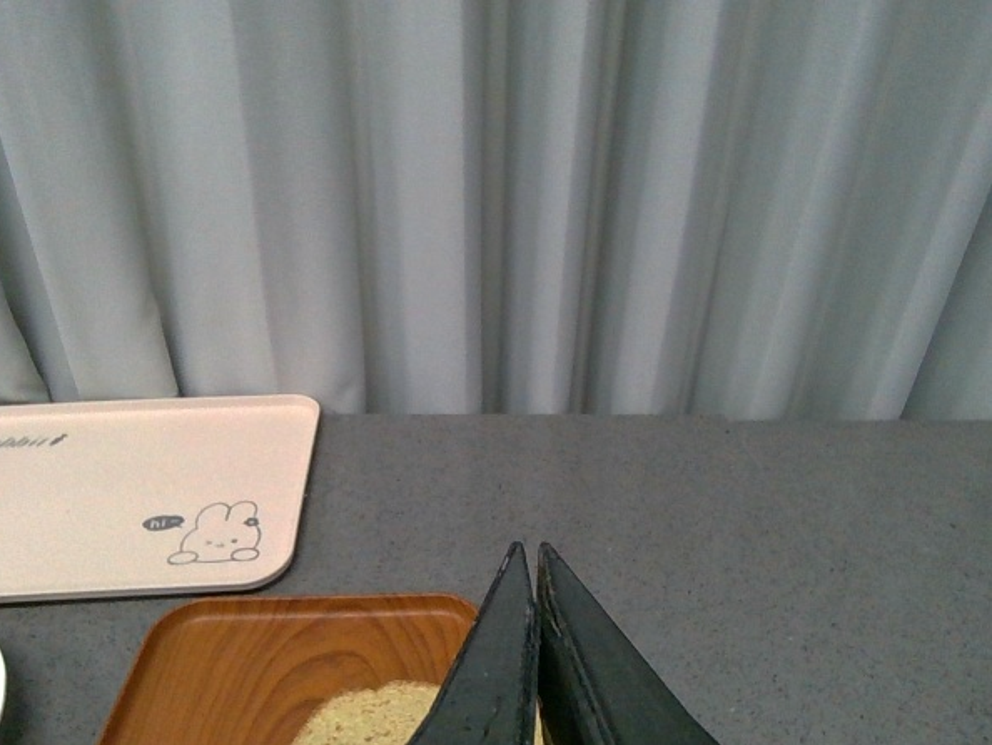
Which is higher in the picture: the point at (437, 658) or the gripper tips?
the gripper tips
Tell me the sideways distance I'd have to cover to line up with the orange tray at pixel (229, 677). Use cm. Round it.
left by 15 cm
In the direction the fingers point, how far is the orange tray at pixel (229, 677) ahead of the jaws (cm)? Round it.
20 cm
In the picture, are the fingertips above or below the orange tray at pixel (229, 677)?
above
